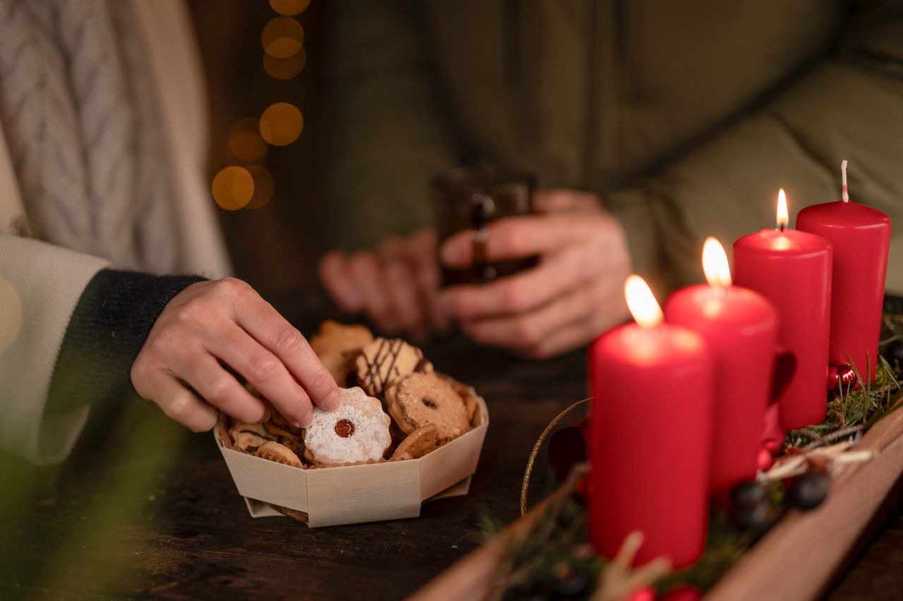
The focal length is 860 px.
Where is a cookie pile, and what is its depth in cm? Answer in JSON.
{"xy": [367, 406], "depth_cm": 50.6}
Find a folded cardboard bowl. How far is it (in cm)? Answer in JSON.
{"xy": [357, 482], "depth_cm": 48.3}
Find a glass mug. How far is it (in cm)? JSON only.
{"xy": [477, 213], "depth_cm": 70.9}
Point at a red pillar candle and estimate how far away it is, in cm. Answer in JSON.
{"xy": [651, 436], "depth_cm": 38.3}
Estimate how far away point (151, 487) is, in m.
0.560
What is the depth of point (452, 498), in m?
0.528
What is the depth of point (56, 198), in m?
0.717
